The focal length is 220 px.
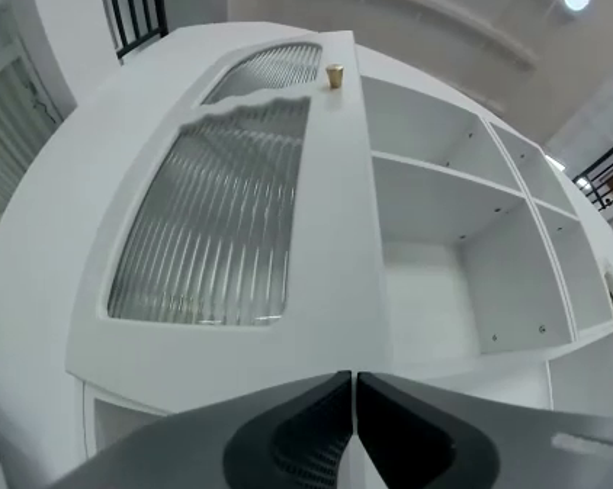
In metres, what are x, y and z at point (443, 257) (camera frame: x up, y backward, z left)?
(-0.028, -0.496, -0.354)

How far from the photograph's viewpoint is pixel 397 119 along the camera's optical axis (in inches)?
21.20

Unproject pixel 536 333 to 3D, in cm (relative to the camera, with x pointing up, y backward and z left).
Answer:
(-16.0, -24.9, -42.8)

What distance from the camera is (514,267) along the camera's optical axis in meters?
0.328

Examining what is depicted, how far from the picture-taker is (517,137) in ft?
1.499

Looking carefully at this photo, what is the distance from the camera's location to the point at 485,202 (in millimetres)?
352

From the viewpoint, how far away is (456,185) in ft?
1.085

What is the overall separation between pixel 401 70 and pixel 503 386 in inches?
66.42

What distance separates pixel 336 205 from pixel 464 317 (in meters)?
0.494

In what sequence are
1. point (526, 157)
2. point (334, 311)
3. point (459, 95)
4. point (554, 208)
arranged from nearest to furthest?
point (334, 311)
point (554, 208)
point (526, 157)
point (459, 95)

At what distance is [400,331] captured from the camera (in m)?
0.408

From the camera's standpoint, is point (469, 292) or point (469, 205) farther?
point (469, 292)

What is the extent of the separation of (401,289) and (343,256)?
1.258ft

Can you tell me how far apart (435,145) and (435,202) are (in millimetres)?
339

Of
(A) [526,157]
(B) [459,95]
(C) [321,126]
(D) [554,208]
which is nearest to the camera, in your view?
(C) [321,126]

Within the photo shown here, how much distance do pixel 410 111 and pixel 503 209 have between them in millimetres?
357

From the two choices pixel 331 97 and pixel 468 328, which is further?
pixel 468 328

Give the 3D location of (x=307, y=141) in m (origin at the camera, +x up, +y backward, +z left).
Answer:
(0.086, -0.180, 0.002)

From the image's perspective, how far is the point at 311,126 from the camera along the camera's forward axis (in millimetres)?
191

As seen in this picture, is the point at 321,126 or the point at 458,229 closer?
the point at 321,126

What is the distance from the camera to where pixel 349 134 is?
0.180 meters

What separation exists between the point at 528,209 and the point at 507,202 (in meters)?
0.046

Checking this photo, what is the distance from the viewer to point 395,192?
370mm
